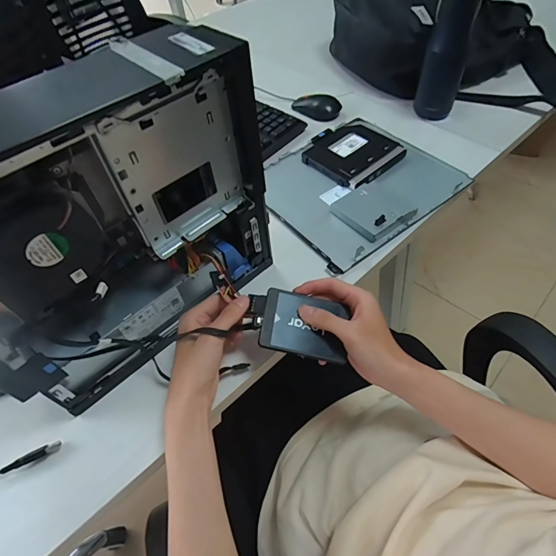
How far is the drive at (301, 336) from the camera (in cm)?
41.7
